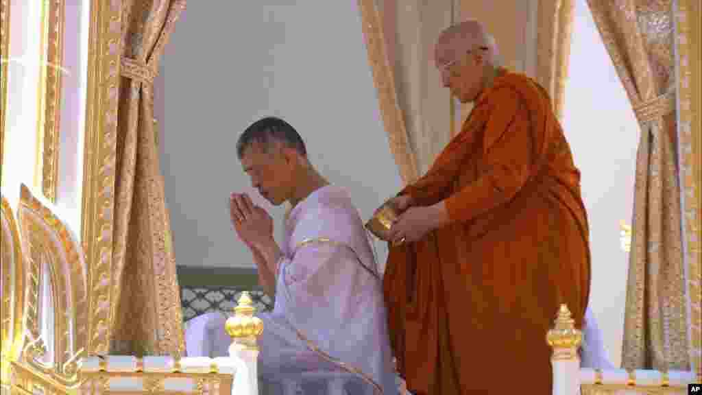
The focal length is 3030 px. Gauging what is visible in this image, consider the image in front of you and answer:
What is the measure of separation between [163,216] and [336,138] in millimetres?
4560

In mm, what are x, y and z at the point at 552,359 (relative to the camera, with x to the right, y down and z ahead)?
(771, 619, 11584)

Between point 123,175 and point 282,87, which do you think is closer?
point 123,175

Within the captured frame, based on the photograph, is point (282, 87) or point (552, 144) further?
point (282, 87)

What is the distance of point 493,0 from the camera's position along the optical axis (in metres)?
15.1

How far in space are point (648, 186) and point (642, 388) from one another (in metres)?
1.20

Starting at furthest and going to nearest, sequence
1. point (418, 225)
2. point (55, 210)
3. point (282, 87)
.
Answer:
1. point (282, 87)
2. point (418, 225)
3. point (55, 210)

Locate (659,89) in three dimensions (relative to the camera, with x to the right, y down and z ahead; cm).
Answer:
(135, -47, 1324)

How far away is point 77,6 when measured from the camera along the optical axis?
39.4 ft

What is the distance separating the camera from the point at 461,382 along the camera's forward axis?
1218 cm

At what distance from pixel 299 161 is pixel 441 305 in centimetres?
117

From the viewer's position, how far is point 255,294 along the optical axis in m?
16.0

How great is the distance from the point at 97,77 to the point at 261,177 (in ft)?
4.79

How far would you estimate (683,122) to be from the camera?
42.2ft

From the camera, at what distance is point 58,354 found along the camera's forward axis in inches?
408

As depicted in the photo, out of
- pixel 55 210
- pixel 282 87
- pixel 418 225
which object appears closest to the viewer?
pixel 55 210

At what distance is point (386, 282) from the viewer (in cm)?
1264

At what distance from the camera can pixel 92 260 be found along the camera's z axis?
11.6 metres

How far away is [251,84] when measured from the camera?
1649 centimetres

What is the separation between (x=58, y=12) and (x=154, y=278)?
113 centimetres

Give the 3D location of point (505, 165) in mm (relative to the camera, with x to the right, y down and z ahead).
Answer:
(625, -129, 12262)

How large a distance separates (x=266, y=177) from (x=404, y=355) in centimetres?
121
